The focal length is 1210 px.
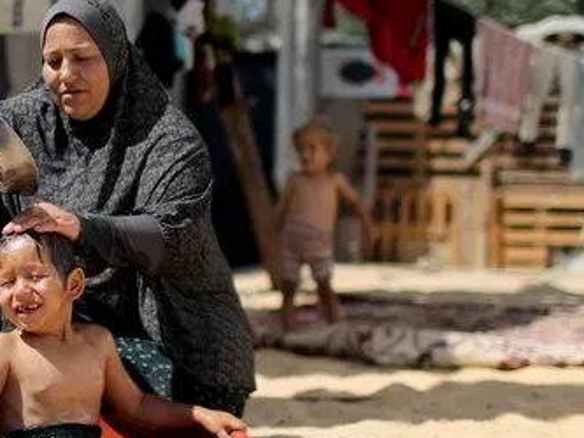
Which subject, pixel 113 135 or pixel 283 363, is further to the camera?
pixel 283 363

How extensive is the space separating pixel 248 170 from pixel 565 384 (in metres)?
3.19

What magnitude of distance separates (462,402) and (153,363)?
2154mm

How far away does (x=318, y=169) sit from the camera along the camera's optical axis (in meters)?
7.50

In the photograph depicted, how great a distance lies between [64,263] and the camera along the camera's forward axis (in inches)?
113

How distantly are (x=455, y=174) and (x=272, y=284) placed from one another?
5.02m

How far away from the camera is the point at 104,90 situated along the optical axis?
10.6 feet

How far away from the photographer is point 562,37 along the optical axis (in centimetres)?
1398

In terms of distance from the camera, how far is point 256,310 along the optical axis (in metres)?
7.93

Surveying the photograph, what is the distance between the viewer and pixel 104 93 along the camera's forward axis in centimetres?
325

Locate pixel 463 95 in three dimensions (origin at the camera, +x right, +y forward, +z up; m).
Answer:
(1.31, 9.30, 0.95)

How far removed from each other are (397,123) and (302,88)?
83.0 inches

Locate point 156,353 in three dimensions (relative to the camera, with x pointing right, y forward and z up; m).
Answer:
(-0.38, 3.41, -0.38)

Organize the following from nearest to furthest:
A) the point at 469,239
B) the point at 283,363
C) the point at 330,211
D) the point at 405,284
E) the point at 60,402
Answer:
the point at 60,402 → the point at 283,363 → the point at 330,211 → the point at 405,284 → the point at 469,239

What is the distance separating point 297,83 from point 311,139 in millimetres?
4278

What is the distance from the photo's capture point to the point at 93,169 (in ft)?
10.7

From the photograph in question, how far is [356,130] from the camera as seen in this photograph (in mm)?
13534

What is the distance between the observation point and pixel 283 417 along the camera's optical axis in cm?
468

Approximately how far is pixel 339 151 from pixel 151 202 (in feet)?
34.1

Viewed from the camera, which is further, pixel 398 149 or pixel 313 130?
pixel 398 149

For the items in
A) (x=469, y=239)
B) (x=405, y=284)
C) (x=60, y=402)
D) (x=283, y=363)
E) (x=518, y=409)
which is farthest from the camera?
(x=469, y=239)

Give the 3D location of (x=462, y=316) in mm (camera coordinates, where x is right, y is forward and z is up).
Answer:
(1074, 7681, -616)
